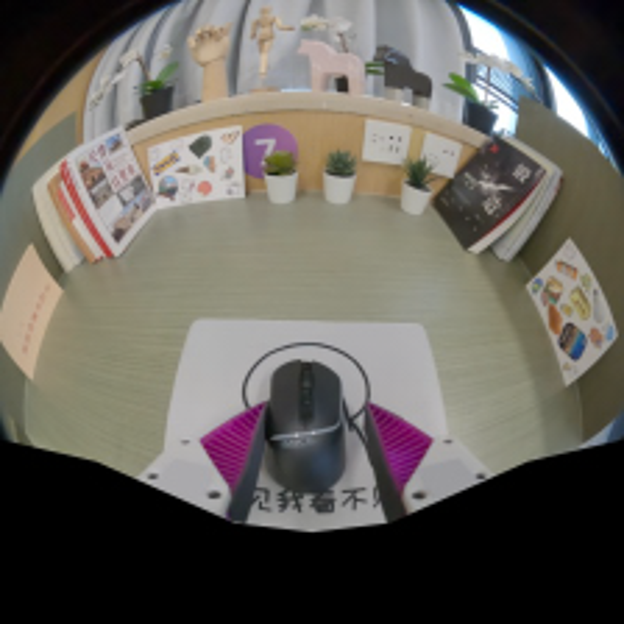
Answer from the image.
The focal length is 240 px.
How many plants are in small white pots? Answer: Three
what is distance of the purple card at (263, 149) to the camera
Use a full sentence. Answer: From the lens, the purple card at (263, 149) is about 0.363 meters away.
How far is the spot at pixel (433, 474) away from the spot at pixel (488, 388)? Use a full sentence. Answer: The 3D distance between the spot at pixel (433, 474) and the spot at pixel (488, 388) comes to 0.203 meters.
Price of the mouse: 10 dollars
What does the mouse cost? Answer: The mouse costs 10 dollars.
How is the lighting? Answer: The scene is evenly lit, with bright daylight at the window on the upper right.
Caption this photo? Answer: A gripper reaches around a black computer mouse on a desk with books and plants.
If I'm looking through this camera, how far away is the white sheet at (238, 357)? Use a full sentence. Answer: The camera depth at the white sheet at (238, 357) is 0.224 meters.
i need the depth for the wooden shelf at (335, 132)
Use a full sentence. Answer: The range from the camera to the wooden shelf at (335, 132) is 0.341 meters.
